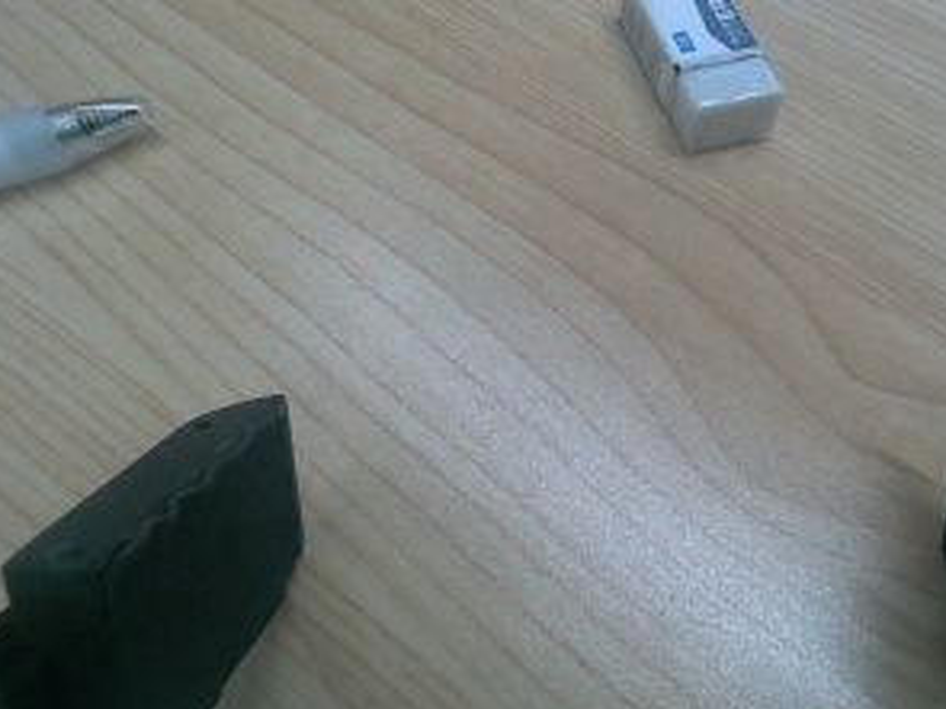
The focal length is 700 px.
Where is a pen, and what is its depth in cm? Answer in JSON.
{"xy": [33, 142], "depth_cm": 12.3}
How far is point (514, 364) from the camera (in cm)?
11.1
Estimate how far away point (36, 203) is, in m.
0.127
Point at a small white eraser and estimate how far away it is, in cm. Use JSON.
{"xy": [713, 85], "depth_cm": 12.5}
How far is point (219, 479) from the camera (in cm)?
6.8
